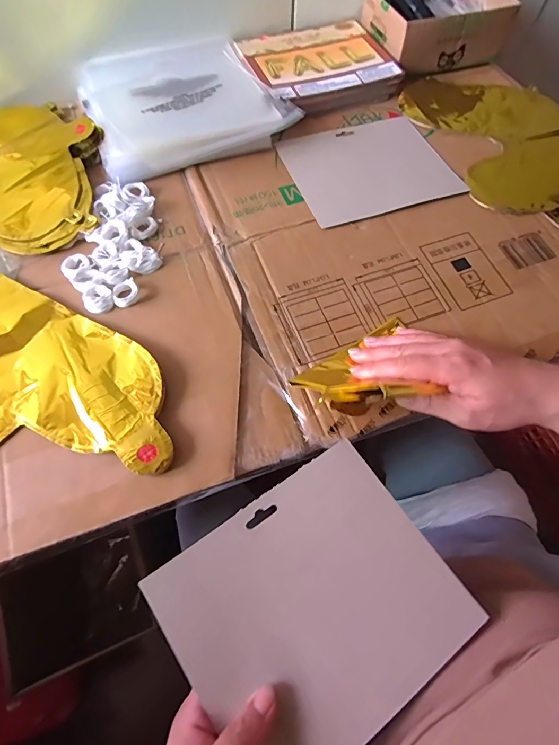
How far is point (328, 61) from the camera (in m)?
0.561
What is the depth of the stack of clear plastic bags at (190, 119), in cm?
52.3
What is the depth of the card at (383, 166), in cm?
50.6
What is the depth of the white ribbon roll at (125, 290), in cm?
40.3
